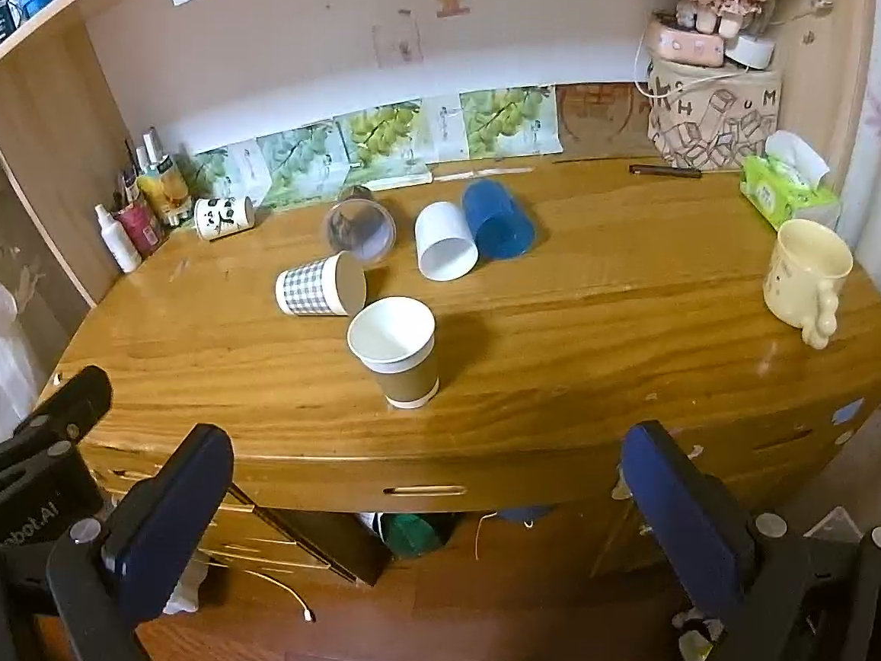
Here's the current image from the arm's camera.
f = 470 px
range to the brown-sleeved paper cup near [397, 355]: 0.370 metres
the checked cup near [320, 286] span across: 0.061 metres
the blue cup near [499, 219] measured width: 0.068 metres
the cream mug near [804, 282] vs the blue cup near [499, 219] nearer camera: the cream mug
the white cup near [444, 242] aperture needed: 0.062 metres
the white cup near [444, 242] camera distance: 0.506 metres
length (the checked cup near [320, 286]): 0.102 metres
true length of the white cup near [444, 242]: 0.094 metres
